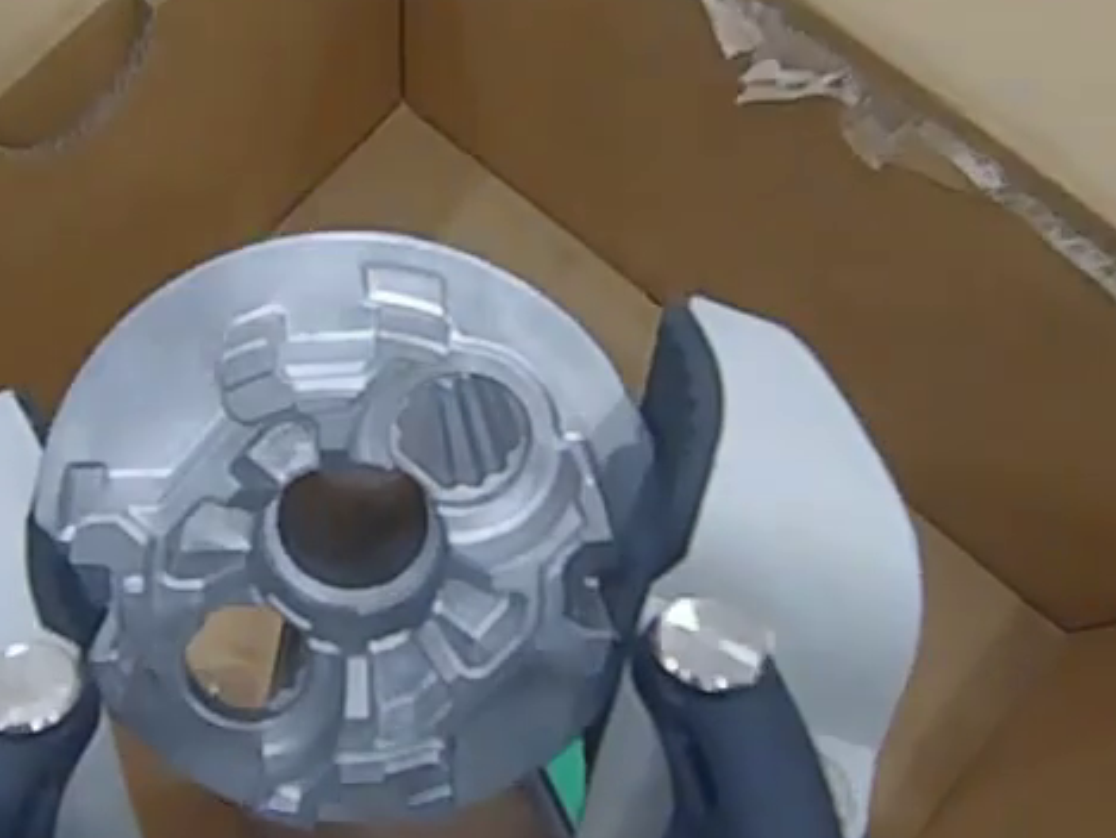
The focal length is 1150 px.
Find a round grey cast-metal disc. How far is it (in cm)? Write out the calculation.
Position in the image: (343, 479)
Edges: (41, 478), (603, 570)
Size in the image = √((603 - 41)² + (570 - 478)²) = 569 px
True size ≈ 5.1 cm
Depth = focal length · true size / size in the image = 1150 · 5.1 / 569 = 10.3 cm
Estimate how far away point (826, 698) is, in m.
0.088
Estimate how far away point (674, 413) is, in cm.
10.2
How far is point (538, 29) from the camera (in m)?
0.321
